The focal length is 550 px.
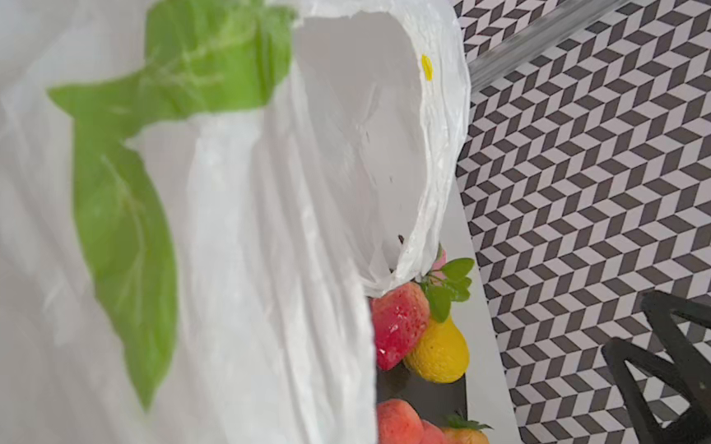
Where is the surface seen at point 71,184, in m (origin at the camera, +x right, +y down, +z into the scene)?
(-0.039, -0.005, 0.072)

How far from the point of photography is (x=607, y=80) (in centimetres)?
90.8

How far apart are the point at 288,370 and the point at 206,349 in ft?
0.04

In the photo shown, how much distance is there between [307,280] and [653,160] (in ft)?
2.84

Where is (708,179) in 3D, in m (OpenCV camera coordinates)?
(0.424, -0.045, 0.806)

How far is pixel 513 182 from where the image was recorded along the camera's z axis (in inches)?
36.79

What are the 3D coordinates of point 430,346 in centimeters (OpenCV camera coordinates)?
(6.2, 10.5, 50.8)

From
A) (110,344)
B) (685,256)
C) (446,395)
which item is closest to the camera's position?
(110,344)

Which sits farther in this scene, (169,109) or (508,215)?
(508,215)

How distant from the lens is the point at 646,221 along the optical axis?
827 mm

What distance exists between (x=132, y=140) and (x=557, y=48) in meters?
0.97

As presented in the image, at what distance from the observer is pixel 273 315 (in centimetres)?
7.2

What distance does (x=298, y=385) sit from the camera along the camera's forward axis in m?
0.07

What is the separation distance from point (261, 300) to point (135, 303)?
1.6 centimetres

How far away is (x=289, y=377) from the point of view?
0.230 feet

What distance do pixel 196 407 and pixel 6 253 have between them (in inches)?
1.38

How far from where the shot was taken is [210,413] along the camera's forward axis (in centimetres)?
6.2

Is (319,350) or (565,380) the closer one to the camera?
(319,350)

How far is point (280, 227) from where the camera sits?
0.250ft

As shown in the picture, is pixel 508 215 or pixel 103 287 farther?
pixel 508 215

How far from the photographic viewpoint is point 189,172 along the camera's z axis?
0.07 m

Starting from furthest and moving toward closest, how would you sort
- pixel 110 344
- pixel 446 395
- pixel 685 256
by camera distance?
pixel 685 256
pixel 446 395
pixel 110 344

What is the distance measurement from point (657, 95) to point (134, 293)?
0.92m
